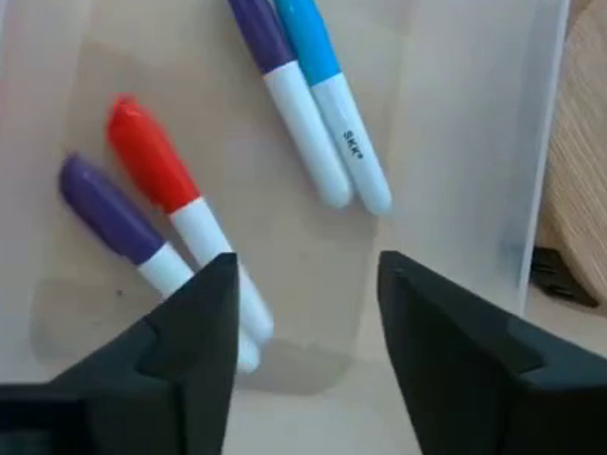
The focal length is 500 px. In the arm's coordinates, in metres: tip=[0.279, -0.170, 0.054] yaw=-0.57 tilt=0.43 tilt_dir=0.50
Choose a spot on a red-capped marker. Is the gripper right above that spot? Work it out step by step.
Red-capped marker: at (135, 132)
Going straight down, the gripper lands at: (262, 251)
Offset right in the picture ≈ -0.042 m
Offset up in the picture ≈ 0.038 m
Picture right, in the arm's axes = (cos(yaw), sin(yaw)) = (cos(-0.57), sin(-0.57)) = (0.842, -0.540)
Picture up, in the arm's axes = (-sin(yaw), cos(yaw)) = (0.540, 0.842)
Move = offset right × picture right + offset up × picture up = -0.042 × (0.842, -0.540) + 0.038 × (0.540, 0.842) = (-0.015, 0.055) m
Goal = tip + move = (0.279, -0.170) + (-0.015, 0.055) = (0.264, -0.115) m
Length of the move = √((-0.015)² + 0.055²) = 0.057 m
Lined up (within 0.02 m)? 0.057 ≥ 0.02, so no
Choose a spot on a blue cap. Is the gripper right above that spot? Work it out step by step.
Blue cap: at (301, 20)
Going straight down, the gripper lands at: (262, 251)
Offset right in the picture ≈ 0.009 m
Offset up in the picture ≈ 0.076 m
Picture right, in the arm's axes = (cos(yaw), sin(yaw)) = (cos(-0.57), sin(-0.57)) = (0.842, -0.540)
Picture up, in the arm's axes = (-sin(yaw), cos(yaw)) = (0.540, 0.842)
Move = offset right × picture right + offset up × picture up = 0.009 × (0.842, -0.540) + 0.076 × (0.540, 0.842) = (0.049, 0.059) m
Goal = tip + move = (0.279, -0.170) + (0.049, 0.059) = (0.328, -0.111) m
Length of the move = √(0.049² + 0.059²) = 0.077 m
Lined up (within 0.02 m)? 0.077 ≥ 0.02, so no
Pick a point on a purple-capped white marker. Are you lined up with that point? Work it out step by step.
Purple-capped white marker: at (100, 205)
Going straight down, the gripper lands at: (262, 251)
Offset right in the picture ≈ -0.052 m
Offset up in the picture ≈ 0.016 m
Picture right, in the arm's axes = (cos(yaw), sin(yaw)) = (cos(-0.57), sin(-0.57)) = (0.842, -0.540)
Picture up, in the arm's axes = (-sin(yaw), cos(yaw)) = (0.540, 0.842)
Move = offset right × picture right + offset up × picture up = -0.052 × (0.842, -0.540) + 0.016 × (0.540, 0.842) = (-0.035, 0.042) m
Goal = tip + move = (0.279, -0.170) + (-0.035, 0.042) = (0.244, -0.128) m
Length of the move = √((-0.035)² + 0.042²) = 0.055 m
Lined up (within 0.02 m)? 0.055 ≥ 0.02, so no
